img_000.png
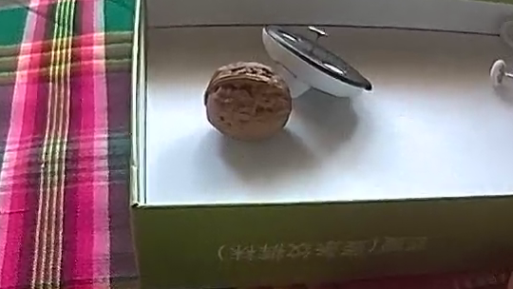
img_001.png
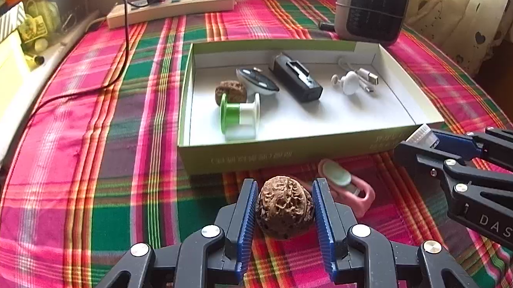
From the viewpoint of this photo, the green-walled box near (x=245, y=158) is 16.6 centimeters away.
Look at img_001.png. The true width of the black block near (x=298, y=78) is 3.0 centimeters.
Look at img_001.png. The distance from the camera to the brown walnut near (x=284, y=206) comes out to 9.6 centimeters.
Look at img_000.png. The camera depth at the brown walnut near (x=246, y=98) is 19.3 centimeters.
